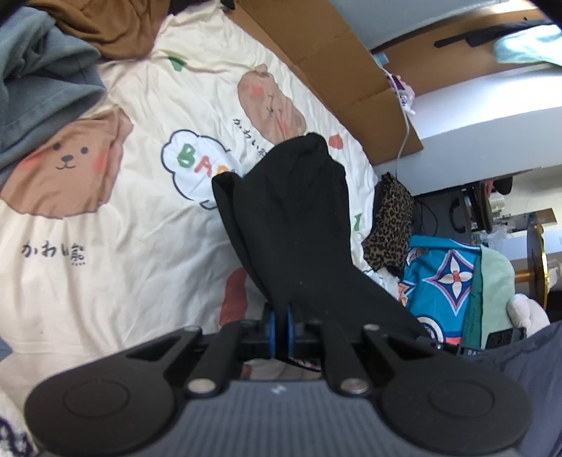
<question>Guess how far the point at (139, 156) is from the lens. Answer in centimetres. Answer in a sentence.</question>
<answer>The point at (139, 156) lies at roughly 29.9 cm from the camera.</answer>
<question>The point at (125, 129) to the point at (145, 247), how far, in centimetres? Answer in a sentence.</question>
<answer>From the point at (125, 129) to the point at (145, 247) it is 17.0 cm.</answer>
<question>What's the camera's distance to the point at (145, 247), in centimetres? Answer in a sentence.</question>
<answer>In this image, the depth of the point at (145, 247) is roughly 29.0 cm.</answer>
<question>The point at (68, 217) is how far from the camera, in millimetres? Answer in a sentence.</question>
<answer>Measured from the camera, the point at (68, 217) is 219 mm away.</answer>
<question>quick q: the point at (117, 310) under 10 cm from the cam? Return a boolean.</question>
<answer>False</answer>
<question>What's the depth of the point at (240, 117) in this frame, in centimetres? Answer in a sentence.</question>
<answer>Seen from the camera, the point at (240, 117) lies at a depth of 43.6 cm.</answer>
